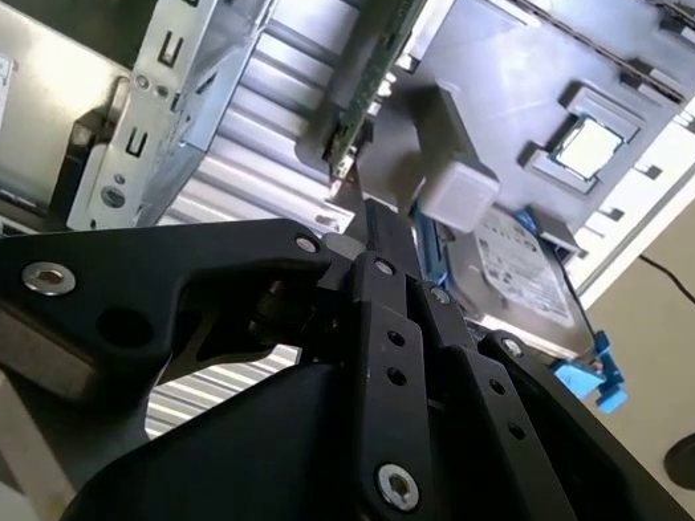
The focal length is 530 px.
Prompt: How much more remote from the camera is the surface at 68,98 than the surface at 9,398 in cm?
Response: Estimated 13.0 cm.

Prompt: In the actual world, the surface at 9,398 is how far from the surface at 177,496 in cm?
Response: approx 2.8 cm

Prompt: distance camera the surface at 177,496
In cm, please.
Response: Roughly 5.8 cm from the viewpoint.

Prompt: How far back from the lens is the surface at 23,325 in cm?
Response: The camera is 6.4 cm from the surface at 23,325.

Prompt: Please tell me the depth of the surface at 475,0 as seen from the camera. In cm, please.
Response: The camera is 30.5 cm from the surface at 475,0.

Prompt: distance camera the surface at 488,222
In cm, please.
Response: Approximately 34.6 cm.

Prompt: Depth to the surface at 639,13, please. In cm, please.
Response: Approximately 30.5 cm.

